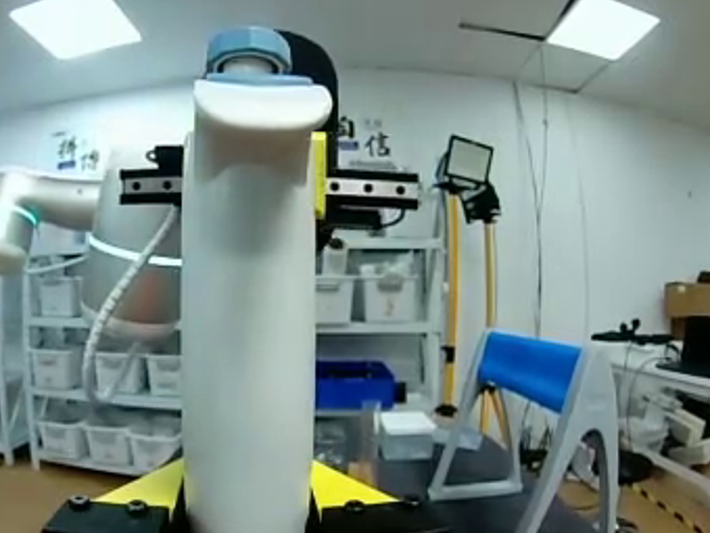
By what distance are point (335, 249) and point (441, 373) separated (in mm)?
837

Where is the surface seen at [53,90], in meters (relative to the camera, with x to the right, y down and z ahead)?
(-2.155, -1.402, 2.553)

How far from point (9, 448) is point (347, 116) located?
3.08 meters

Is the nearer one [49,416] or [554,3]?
[554,3]

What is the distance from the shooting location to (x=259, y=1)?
6.721 ft

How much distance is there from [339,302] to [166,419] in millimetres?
1258

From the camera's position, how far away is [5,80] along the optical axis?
2214 millimetres

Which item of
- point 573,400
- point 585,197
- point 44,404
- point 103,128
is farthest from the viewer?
point 585,197

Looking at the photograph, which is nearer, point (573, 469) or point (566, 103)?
point (573, 469)

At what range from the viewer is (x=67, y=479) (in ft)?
6.28

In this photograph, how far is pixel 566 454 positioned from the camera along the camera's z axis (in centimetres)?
35.9

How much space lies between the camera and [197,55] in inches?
98.93

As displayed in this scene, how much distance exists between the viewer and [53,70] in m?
2.29

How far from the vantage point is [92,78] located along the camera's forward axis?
2.52m

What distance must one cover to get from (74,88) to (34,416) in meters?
2.36

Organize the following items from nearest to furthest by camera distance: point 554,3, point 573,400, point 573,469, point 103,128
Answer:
point 573,400
point 554,3
point 573,469
point 103,128

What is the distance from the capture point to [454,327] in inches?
82.58

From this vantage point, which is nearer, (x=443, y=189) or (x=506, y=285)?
(x=443, y=189)

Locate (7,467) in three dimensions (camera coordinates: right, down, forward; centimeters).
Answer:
(-206.4, 122.7, 185.6)

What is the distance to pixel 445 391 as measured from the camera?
2089 mm

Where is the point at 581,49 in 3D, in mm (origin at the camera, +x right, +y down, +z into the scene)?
(1568, -1409, 2372)

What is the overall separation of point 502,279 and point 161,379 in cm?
215.6

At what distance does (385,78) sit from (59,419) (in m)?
3.12
